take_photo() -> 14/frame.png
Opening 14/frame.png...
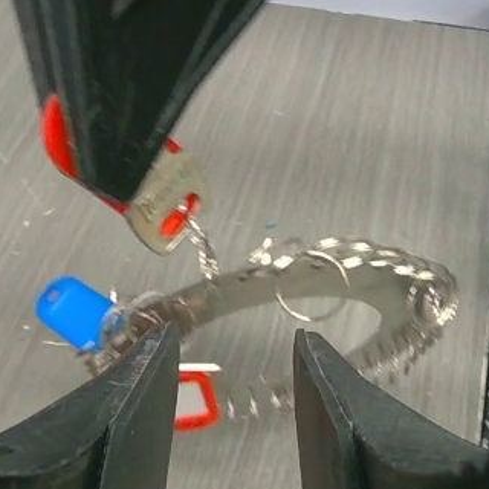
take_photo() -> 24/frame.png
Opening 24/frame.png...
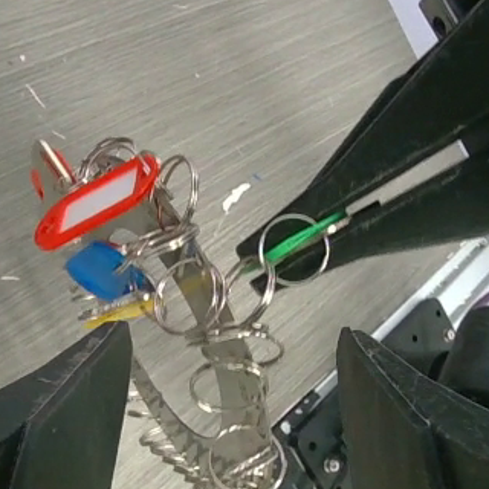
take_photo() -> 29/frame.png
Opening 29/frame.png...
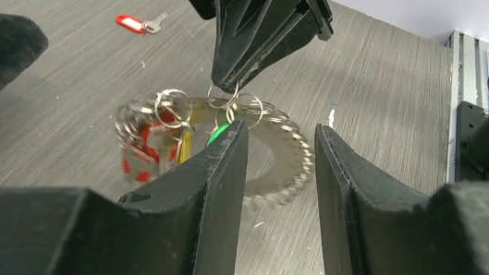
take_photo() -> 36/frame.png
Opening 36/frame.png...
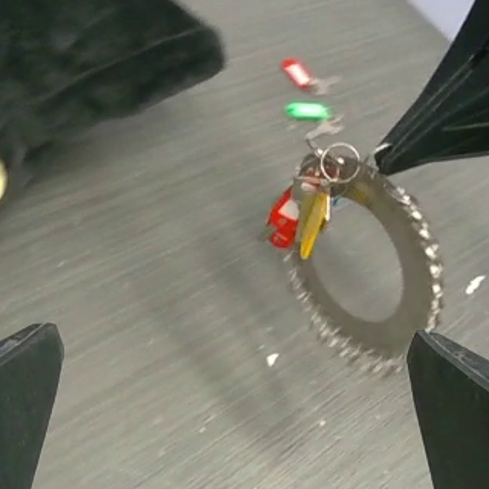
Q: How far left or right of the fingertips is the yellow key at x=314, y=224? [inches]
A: right by 1.9
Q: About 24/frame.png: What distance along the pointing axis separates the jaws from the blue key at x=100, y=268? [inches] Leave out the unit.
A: 1.5
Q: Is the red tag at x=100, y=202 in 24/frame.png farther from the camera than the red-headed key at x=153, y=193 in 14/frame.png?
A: Yes.
